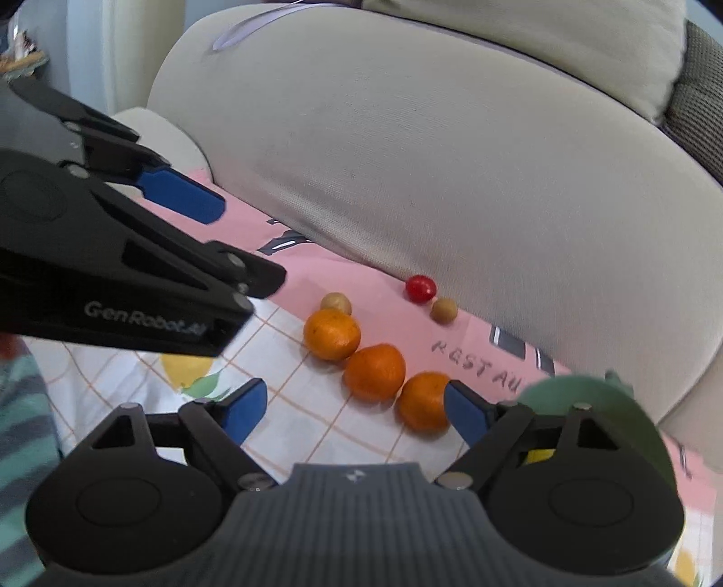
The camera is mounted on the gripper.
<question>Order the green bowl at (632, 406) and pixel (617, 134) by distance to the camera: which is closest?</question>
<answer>The green bowl at (632, 406).</answer>
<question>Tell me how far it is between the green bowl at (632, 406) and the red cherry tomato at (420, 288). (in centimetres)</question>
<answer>About 22.9 cm.</answer>
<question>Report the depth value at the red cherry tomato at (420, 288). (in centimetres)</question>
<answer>About 33.5 cm.</answer>
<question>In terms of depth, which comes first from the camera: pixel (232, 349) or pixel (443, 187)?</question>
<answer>Pixel (232, 349).</answer>
